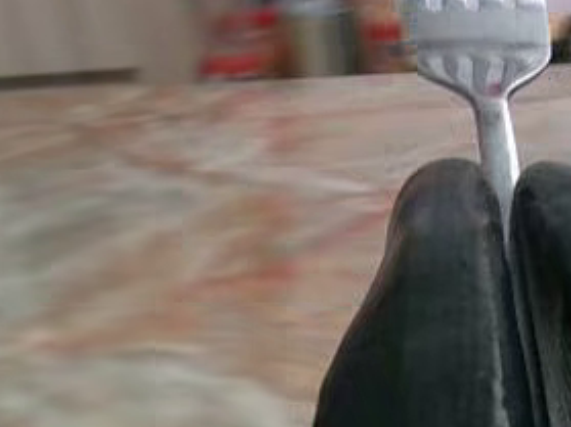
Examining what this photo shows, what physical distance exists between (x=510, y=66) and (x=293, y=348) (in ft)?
1.081

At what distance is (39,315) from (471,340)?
1.542ft

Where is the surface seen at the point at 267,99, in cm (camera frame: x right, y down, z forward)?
(-2.1, -12.9, 91.9)

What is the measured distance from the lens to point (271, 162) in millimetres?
720

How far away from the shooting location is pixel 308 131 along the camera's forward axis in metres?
0.799

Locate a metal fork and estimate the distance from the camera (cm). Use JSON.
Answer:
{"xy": [475, 29], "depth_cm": 11.9}

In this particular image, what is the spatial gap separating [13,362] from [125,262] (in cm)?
11.2

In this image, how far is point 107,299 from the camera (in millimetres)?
512

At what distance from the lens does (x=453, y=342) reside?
0.209ft

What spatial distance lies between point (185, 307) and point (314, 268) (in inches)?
3.13

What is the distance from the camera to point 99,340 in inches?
18.53

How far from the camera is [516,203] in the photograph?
89 mm

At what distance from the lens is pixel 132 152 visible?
2.654 ft

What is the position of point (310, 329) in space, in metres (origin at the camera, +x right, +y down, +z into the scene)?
(0.013, 0.060, 0.446)

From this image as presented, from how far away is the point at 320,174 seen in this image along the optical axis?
2.183ft
